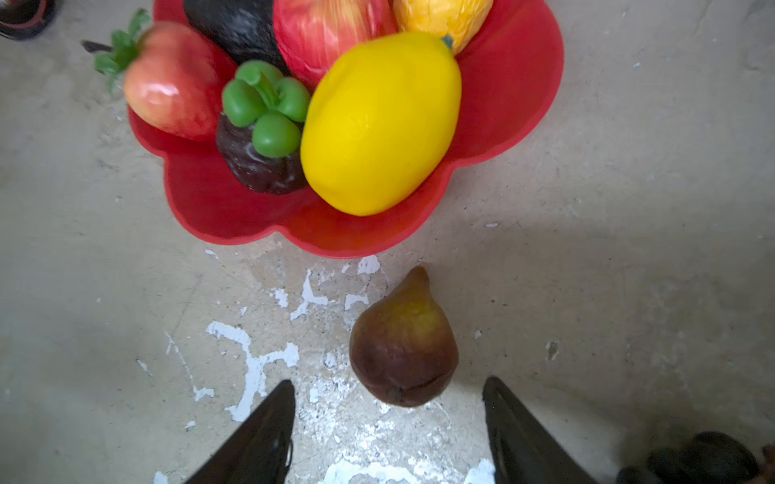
1. To grasp the brown-yellow pear-shaped fruit at column 403, row 348, what opening width is needed in metres?
0.050 m.
2. Do you think the desk at column 629, row 293 or the brown-yellow pear-shaped fruit at column 403, row 348 is closer to the camera?
The brown-yellow pear-shaped fruit.
